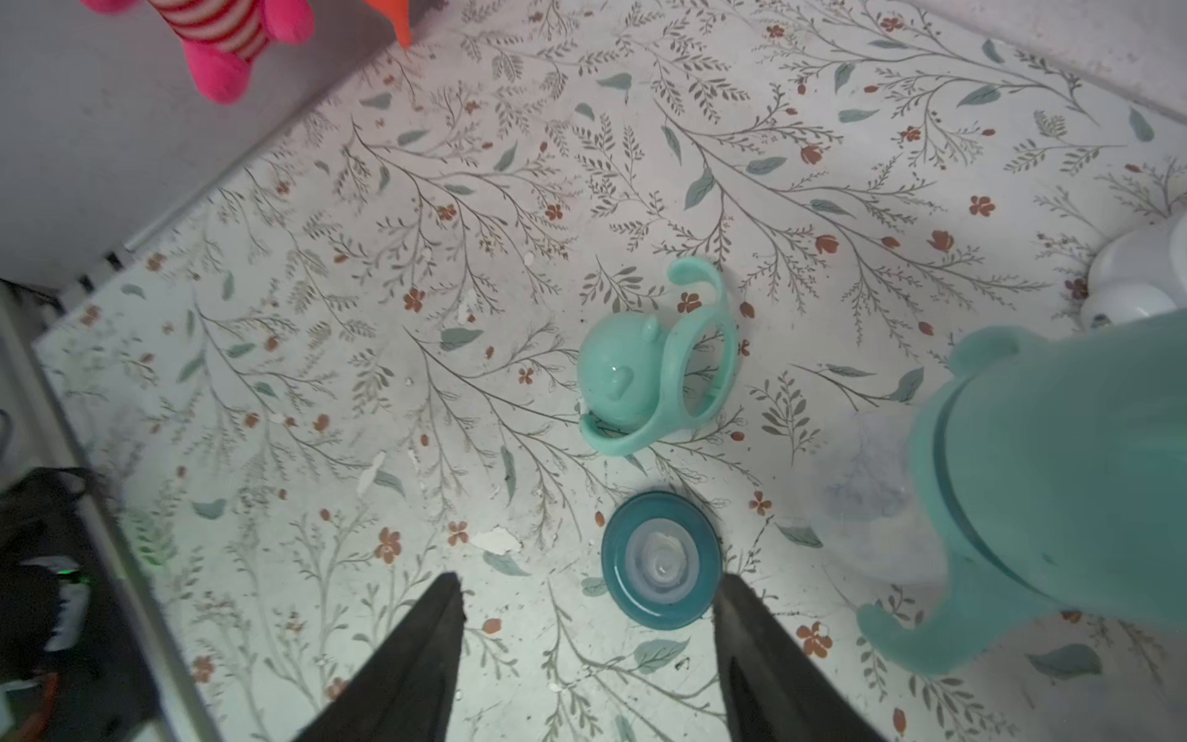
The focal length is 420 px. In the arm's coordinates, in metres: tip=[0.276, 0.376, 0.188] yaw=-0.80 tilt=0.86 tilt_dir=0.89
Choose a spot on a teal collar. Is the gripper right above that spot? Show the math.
Teal collar: pixel (659, 559)
Going straight down, the gripper lands at: (627, 570)
Error right in the image ~ 0.018 m
Error up in the image ~ 0.006 m
Image right, in the arm's axes = (cos(yaw), sin(yaw)) = (cos(-0.80), sin(-0.80)) = (0.697, -0.717)
Image up, in the arm's axes = (-sin(yaw), cos(yaw)) = (0.717, 0.697)
Move = error right * image right + error up * image up = 0.018 * (0.697, -0.717) + 0.006 * (0.717, 0.697) = (0.017, -0.009) m
New position = tip + move = (0.276, 0.376) + (0.017, -0.009) = (0.293, 0.367) m
Length of the move = sqrt(0.017**2 + (-0.009)**2) = 0.019 m
Lined up (within 0.02 m)? 0.019 < 0.02, so yes
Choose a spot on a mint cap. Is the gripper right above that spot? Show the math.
Mint cap: pixel (616, 378)
Going straight down, the gripper lands at: (627, 570)
Error right in the image ~ -0.002 m
Error up in the image ~ 0.094 m
Image right, in the arm's axes = (cos(yaw), sin(yaw)) = (cos(-0.80), sin(-0.80)) = (0.697, -0.717)
Image up, in the arm's axes = (-sin(yaw), cos(yaw)) = (0.717, 0.697)
Move = error right * image right + error up * image up = -0.002 * (0.697, -0.717) + 0.094 * (0.717, 0.697) = (0.066, 0.067) m
New position = tip + move = (0.276, 0.376) + (0.066, 0.067) = (0.342, 0.443) m
Length of the move = sqrt(0.066**2 + 0.067**2) = 0.094 m
Lined up (within 0.02 m)? 0.094 >= 0.02, so no
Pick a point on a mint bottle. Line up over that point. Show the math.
Mint bottle: pixel (1059, 489)
Going straight down, the gripper lands at: (627, 570)
Error right in the image ~ 0.112 m
Error up in the image ~ 0.024 m
Image right, in the arm's axes = (cos(yaw), sin(yaw)) = (cos(-0.80), sin(-0.80)) = (0.697, -0.717)
Image up, in the arm's axes = (-sin(yaw), cos(yaw)) = (0.717, 0.697)
Move = error right * image right + error up * image up = 0.112 * (0.697, -0.717) + 0.024 * (0.717, 0.697) = (0.095, -0.064) m
New position = tip + move = (0.276, 0.376) + (0.095, -0.064) = (0.371, 0.312) m
Length of the move = sqrt(0.095**2 + (-0.064)**2) = 0.115 m
Already lined up (within 0.02 m)? 0.115 >= 0.02, so no
